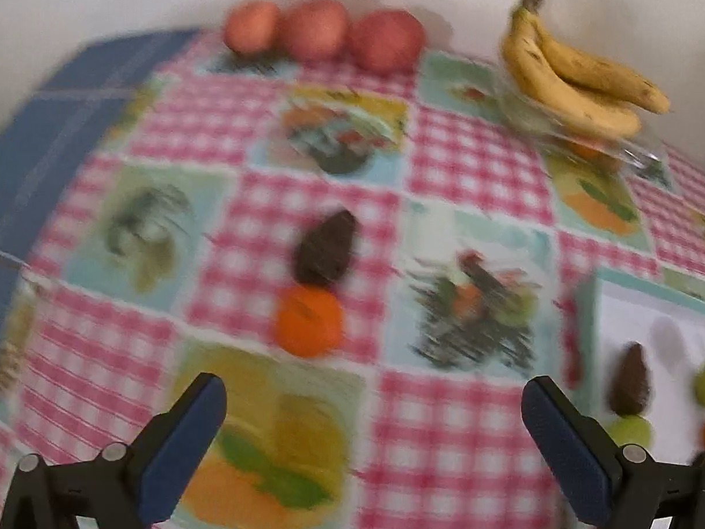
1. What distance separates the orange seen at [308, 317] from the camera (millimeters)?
176mm.
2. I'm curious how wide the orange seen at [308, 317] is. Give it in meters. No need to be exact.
0.03m.
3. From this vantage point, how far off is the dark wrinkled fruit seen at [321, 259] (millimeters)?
193mm.
